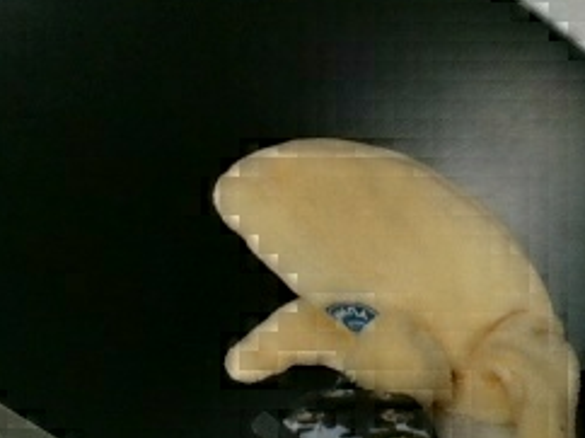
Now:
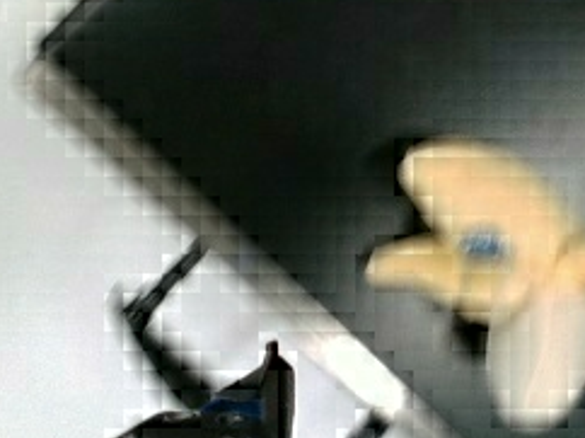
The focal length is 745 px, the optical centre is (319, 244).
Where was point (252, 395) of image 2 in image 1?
on the gripper
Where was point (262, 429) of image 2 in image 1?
on the gripper
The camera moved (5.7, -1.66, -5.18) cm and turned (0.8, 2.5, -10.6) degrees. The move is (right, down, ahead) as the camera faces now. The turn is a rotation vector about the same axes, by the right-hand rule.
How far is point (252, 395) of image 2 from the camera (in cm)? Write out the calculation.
In image 1: it moves with the camera, so can't triangulate
Depth ≈ 13.7 cm
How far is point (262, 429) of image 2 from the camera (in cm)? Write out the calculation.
In image 1: it moves with the camera, so can't triangulate
Depth ≈ 12.1 cm
